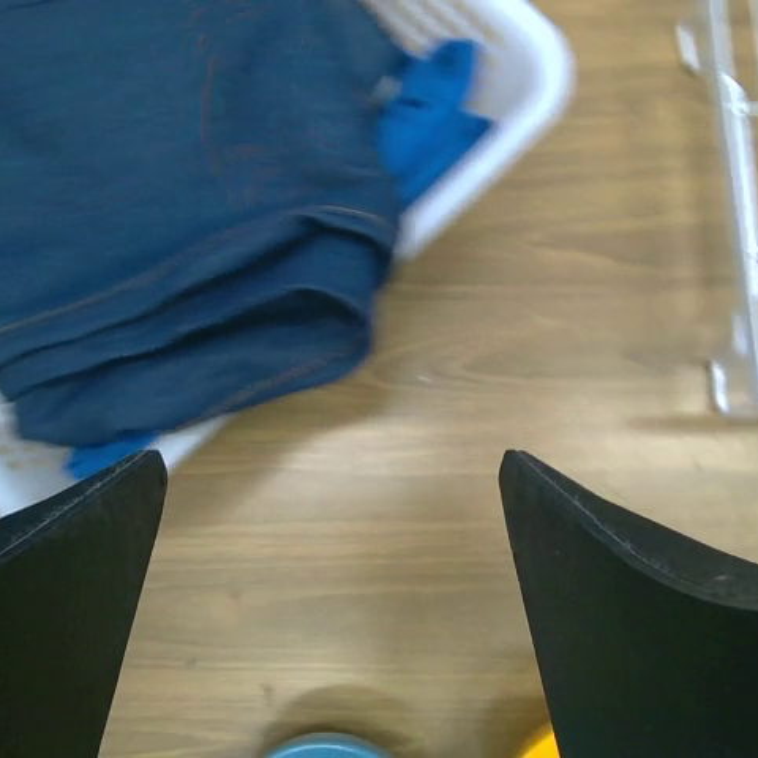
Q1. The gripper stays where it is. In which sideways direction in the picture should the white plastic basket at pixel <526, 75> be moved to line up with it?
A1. left

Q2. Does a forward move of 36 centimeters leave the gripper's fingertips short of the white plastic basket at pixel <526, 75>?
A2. nope

